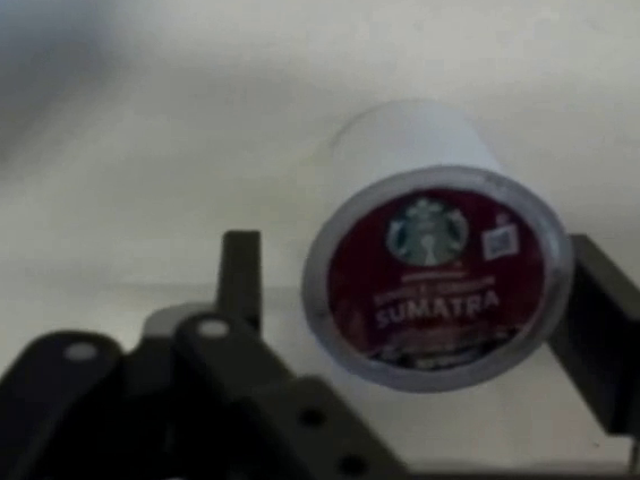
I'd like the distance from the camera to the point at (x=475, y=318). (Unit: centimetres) 16.5 centimetres
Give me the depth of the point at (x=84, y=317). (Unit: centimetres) 21.6 centimetres
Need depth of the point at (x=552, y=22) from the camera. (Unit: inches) 7.0 inches
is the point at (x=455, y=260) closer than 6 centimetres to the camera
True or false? False
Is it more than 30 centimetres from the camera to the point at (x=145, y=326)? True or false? False
